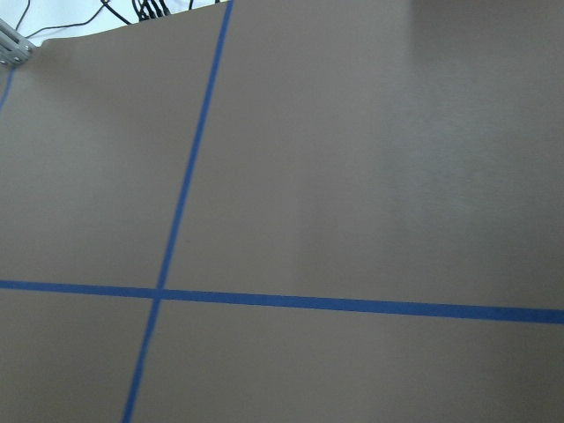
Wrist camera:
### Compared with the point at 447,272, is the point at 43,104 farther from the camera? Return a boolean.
true

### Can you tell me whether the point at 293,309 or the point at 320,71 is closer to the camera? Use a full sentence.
Of the point at 293,309 and the point at 320,71, nearest the camera position is the point at 293,309.

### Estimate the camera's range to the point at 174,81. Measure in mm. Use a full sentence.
The point at 174,81 lies at roughly 504 millimetres from the camera.

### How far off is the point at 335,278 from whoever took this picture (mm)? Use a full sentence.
The depth at the point at 335,278 is 350 millimetres.

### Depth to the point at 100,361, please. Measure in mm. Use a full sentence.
The point at 100,361 has a depth from the camera of 395 millimetres.

